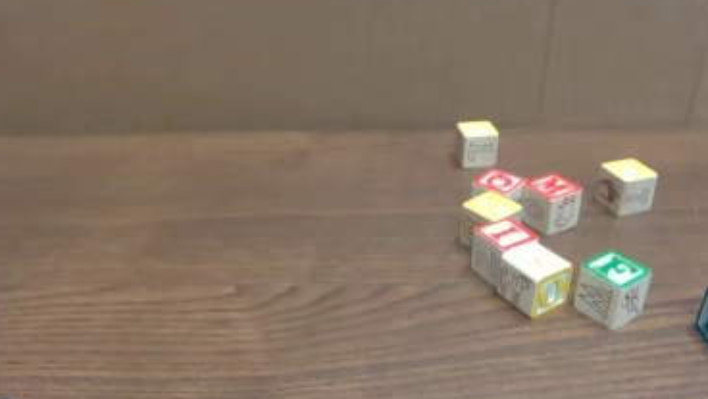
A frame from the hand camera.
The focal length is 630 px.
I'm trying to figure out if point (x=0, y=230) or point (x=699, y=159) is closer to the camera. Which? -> Point (x=0, y=230).
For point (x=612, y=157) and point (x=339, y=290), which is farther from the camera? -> Point (x=612, y=157).
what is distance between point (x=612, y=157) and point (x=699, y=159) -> 2.9 inches.
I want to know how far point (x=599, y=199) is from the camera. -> 19.0 inches.
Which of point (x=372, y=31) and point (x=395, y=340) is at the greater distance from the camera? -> Point (x=372, y=31).
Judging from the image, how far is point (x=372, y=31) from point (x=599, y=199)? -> 10.0 inches.
